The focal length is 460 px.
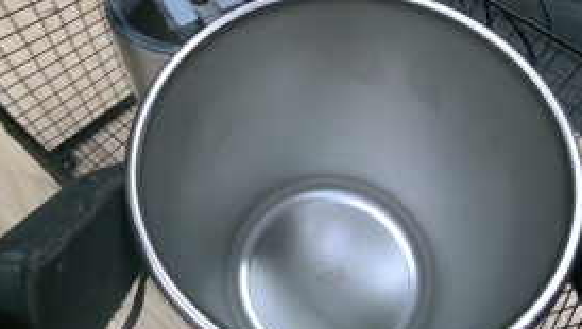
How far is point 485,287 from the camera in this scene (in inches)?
3.75

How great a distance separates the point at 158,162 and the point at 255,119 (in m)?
0.031

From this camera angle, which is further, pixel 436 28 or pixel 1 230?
pixel 1 230

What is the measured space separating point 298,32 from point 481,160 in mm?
51

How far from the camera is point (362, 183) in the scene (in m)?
0.137

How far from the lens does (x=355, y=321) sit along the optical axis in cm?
12.0

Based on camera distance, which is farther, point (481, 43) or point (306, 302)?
point (306, 302)

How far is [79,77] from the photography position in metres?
0.387

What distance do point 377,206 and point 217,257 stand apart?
4.9 cm

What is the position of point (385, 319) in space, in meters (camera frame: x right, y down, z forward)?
(0.025, 0.040, 0.120)

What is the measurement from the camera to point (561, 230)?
0.082 meters

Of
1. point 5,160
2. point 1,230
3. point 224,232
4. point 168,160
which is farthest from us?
point 5,160

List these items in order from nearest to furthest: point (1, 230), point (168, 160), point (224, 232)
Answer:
point (168, 160)
point (224, 232)
point (1, 230)

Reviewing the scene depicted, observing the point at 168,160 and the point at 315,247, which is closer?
the point at 168,160

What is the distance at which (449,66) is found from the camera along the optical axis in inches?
4.07

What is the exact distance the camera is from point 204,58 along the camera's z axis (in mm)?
96

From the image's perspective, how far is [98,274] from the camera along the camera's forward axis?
7.4cm

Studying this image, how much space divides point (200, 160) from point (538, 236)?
0.238 ft

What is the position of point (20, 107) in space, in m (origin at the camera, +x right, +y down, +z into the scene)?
(-0.224, -0.048, 0.387)

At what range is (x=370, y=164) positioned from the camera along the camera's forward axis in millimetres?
132

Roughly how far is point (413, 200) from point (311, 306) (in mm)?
40

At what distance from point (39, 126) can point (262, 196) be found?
316 millimetres

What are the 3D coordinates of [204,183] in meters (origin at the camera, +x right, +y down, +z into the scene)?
(-0.020, 0.004, 0.110)
